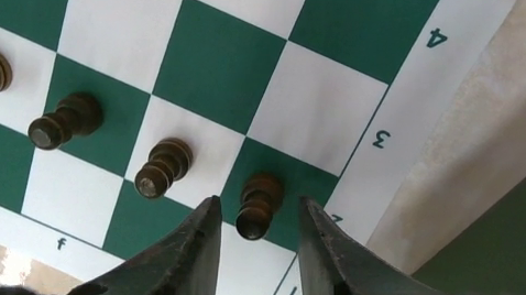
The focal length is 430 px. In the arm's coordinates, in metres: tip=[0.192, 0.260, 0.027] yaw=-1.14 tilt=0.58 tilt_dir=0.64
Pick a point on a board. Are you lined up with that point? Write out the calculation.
Board: at (291, 28)
Where the gripper would land: (259, 206)
Offset right in the image ≈ 0.008 m
Offset up in the image ≈ 0.059 m
Image right, in the arm's axes = (cos(yaw), sin(yaw)) = (cos(-1.14), sin(-1.14)) = (0.418, -0.909)
Image up, in the arm's axes = (-sin(yaw), cos(yaw)) = (0.909, 0.418)
Move = offset right × image right + offset up × image up = 0.008 × (0.418, -0.909) + 0.059 × (0.909, 0.418) = (0.057, 0.017) m
Target = tip + move = (0.192, 0.260) + (0.057, 0.017) = (0.249, 0.277) m
Length of the move = √(0.057² + 0.017²) = 0.059 m
Lined up (within 0.02 m)? 0.059 ≥ 0.02, so no
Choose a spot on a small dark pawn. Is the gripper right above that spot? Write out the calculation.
Small dark pawn: at (78, 116)
Where the gripper would land: (259, 206)
Offset right in the image ≈ -0.064 m
Offset up in the image ≈ 0.029 m
Image right, in the arm's axes = (cos(yaw), sin(yaw)) = (cos(-1.14), sin(-1.14)) = (0.418, -0.909)
Image up, in the arm's axes = (-sin(yaw), cos(yaw)) = (0.909, 0.418)
Move = offset right × image right + offset up × image up = -0.064 × (0.418, -0.909) + 0.029 × (0.909, 0.418) = (0.000, 0.070) m
Target = tip + move = (0.192, 0.260) + (0.000, 0.070) = (0.192, 0.330) m
Length of the move = √(0.000² + 0.070²) = 0.070 m
Lined up (within 0.02 m)? 0.070 ≥ 0.02, so no
